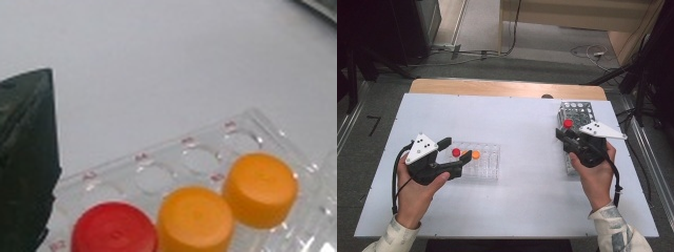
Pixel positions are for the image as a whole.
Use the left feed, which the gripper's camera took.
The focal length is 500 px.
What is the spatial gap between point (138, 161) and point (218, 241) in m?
0.088

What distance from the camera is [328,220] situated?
0.202m

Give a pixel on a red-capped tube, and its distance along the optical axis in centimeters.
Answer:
[113, 248], 11.6 centimeters

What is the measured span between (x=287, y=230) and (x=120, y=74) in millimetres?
198

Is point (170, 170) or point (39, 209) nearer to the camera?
point (39, 209)

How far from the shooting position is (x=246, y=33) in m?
0.424

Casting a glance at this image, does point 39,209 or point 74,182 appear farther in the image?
point 74,182

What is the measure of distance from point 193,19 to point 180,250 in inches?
12.79

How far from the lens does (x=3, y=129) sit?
7.7 cm

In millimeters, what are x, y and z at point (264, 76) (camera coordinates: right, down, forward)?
(75, -39, 384)

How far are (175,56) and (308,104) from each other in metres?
0.107

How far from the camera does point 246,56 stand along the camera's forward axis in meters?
0.400

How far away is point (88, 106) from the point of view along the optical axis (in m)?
0.333

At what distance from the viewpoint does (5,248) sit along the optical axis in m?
0.075

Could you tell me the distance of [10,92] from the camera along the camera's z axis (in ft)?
0.290

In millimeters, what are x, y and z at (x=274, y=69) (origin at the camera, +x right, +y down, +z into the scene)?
(83, -45, 392)

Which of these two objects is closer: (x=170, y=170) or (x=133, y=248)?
(x=133, y=248)

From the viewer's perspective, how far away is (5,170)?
74 millimetres
